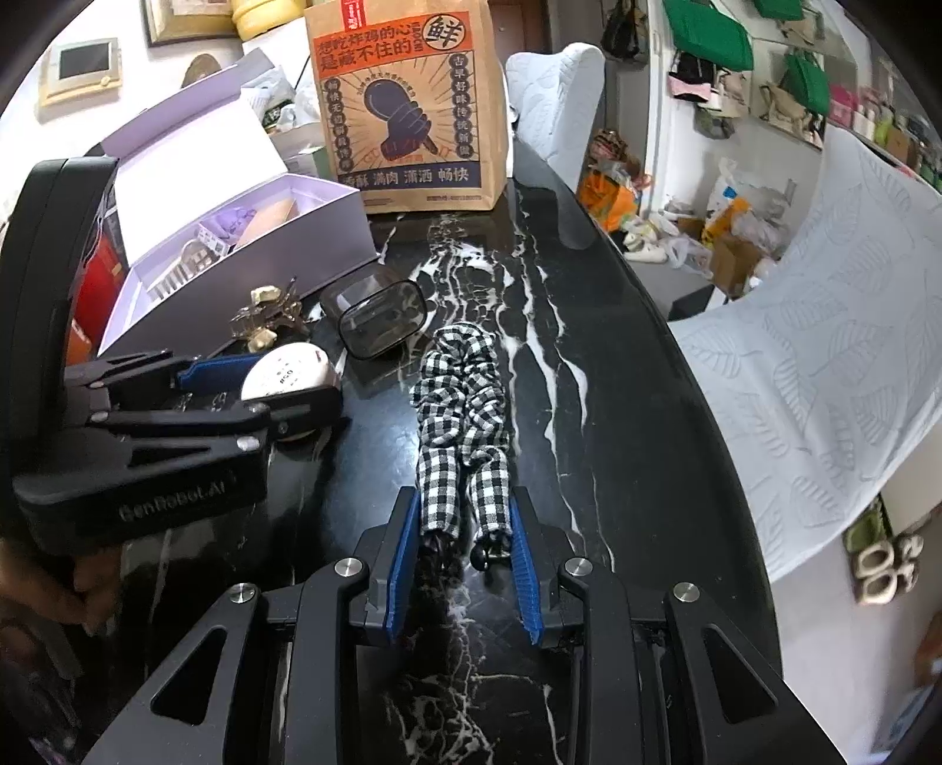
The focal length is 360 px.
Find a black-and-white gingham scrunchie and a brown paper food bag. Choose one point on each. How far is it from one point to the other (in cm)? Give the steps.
Black-and-white gingham scrunchie: at (459, 391), depth ≈ 15.7 cm
Brown paper food bag: at (430, 99), depth ≈ 22.0 cm
Offset across the image ≈ 24.4 cm
Depth offset = 22.0 - 15.7 = 6.3 cm
Total distance = √(offset across the image² + depth offset²) = √(24.4² + 6.3²) = 25.2 cm
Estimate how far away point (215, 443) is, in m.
0.09
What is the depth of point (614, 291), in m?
0.21
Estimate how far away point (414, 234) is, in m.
0.28
